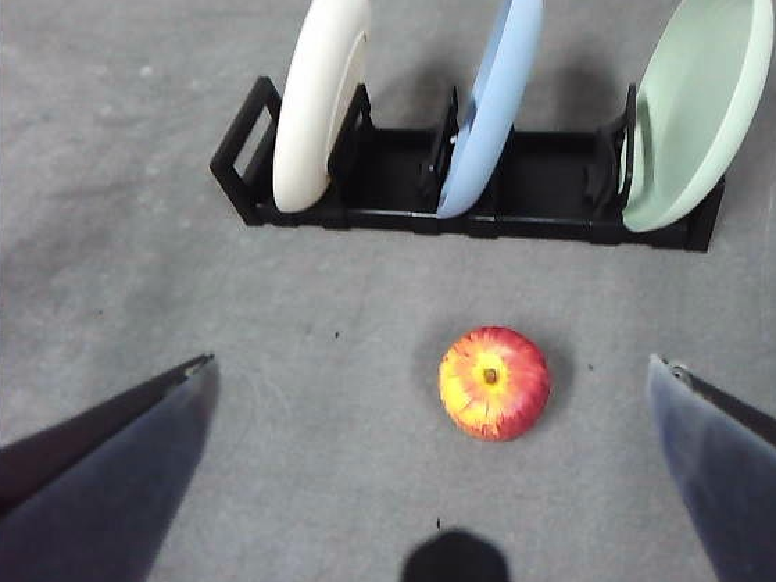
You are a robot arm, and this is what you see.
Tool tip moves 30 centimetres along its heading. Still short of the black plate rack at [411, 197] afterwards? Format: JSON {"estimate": true}
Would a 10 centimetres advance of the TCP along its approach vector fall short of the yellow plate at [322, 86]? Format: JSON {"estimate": true}
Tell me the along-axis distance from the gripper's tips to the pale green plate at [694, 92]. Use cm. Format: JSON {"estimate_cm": 37.4}
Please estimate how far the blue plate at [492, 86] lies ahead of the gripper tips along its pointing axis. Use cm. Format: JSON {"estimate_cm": 29.1}
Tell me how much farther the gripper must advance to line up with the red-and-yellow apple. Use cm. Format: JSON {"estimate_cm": 21.8}
